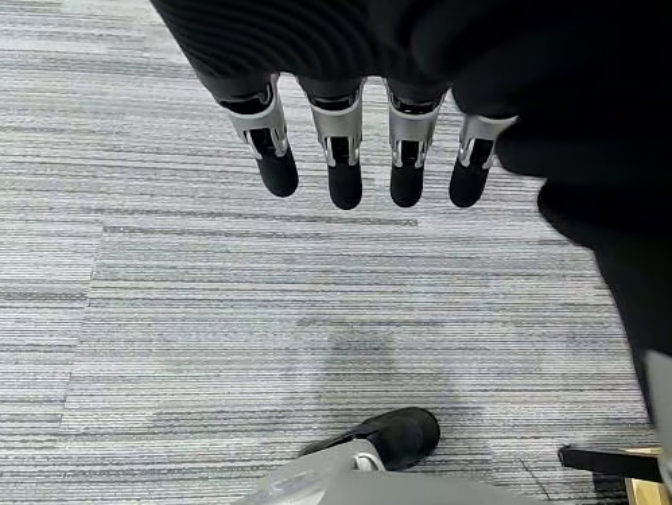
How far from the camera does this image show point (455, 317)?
0.611m

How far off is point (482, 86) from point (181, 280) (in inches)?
24.04

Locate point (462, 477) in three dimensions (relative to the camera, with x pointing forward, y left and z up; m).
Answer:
(0.525, -0.167, -0.297)

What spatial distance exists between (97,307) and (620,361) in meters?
0.753

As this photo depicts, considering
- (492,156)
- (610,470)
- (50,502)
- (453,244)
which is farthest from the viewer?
(453,244)

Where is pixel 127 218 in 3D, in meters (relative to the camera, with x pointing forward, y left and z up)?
(0.654, 0.304, 0.047)

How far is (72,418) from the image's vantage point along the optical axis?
545 mm

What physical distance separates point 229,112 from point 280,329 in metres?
0.488

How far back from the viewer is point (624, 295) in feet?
0.202

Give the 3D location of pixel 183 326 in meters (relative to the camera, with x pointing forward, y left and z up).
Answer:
(0.593, 0.208, -0.103)

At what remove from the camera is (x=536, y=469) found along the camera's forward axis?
528mm

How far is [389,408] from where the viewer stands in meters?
0.557

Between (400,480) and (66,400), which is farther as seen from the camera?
(66,400)

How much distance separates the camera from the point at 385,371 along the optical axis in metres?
0.577

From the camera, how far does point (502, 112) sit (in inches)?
2.57

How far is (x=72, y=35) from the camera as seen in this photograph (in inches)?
30.84

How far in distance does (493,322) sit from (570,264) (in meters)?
0.168

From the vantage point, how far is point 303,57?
8.8cm

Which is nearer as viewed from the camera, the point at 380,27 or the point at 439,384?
the point at 380,27

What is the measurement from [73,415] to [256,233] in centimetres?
33.2

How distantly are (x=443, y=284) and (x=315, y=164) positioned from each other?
283 millimetres

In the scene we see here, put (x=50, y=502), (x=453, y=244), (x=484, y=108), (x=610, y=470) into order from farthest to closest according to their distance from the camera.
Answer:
1. (x=453, y=244)
2. (x=50, y=502)
3. (x=610, y=470)
4. (x=484, y=108)

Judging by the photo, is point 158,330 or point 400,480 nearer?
point 400,480
